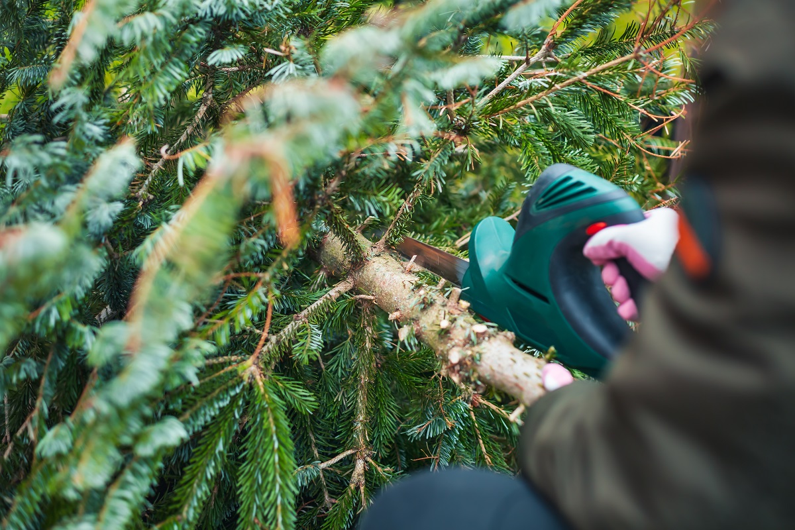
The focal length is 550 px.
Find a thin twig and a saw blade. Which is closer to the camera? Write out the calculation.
Thin twig: pixel (592, 71), depth ≈ 61.9 cm
Saw blade: pixel (434, 260), depth ≈ 74.1 cm
Depths: 61.9 < 74.1
Closer to the camera: thin twig
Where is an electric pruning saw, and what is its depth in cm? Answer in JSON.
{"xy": [548, 268], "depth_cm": 59.4}
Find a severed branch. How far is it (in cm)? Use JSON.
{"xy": [426, 318], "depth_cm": 60.7}
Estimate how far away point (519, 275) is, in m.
0.628
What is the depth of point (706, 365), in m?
0.306
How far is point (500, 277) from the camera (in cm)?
64.6
